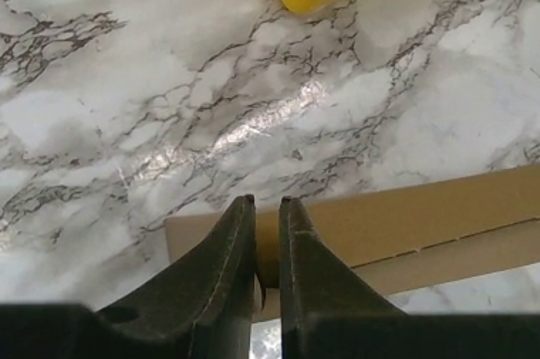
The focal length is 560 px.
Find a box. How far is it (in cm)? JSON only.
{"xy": [425, 234], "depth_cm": 17.2}
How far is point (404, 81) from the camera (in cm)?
35.6
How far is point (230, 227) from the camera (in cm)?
12.0
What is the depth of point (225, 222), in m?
0.124
